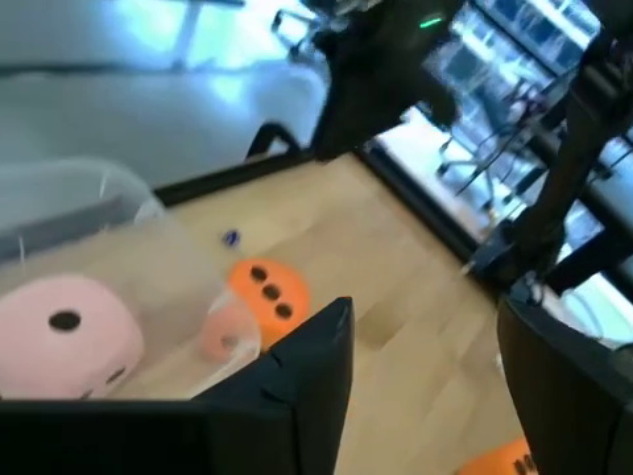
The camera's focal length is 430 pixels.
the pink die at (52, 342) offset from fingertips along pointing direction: 13.6 cm
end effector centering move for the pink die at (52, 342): Left by 22.3 cm, down by 9.8 cm
